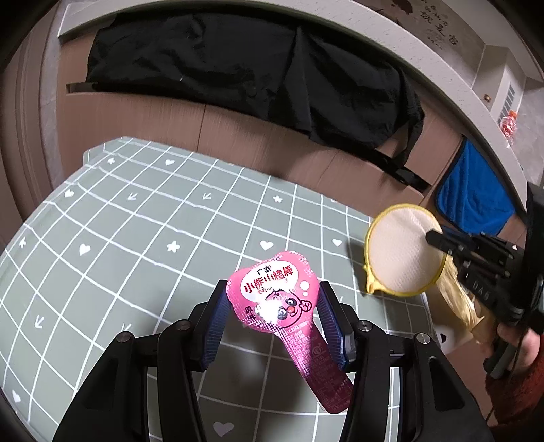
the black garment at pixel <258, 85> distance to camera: 10 inches
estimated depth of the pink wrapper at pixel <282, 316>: 4 inches
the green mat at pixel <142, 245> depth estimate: 7 inches
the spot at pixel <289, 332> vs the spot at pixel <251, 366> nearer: the spot at pixel <289, 332>
